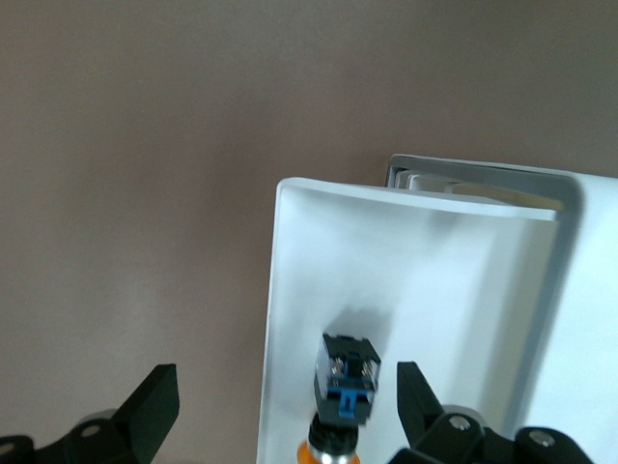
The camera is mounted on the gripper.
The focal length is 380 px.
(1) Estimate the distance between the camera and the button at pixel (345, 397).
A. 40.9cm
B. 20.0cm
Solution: B
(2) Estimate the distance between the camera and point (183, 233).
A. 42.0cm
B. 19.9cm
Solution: A
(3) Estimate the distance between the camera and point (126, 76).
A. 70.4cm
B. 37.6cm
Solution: B
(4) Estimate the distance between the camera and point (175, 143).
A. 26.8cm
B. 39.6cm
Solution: B
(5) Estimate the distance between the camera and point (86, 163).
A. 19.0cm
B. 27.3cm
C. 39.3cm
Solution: C
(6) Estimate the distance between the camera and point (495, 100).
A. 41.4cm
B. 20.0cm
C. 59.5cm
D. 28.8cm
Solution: A
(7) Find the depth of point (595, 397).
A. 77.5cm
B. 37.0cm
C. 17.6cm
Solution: C
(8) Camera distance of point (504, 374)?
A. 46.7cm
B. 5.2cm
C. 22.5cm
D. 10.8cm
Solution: C
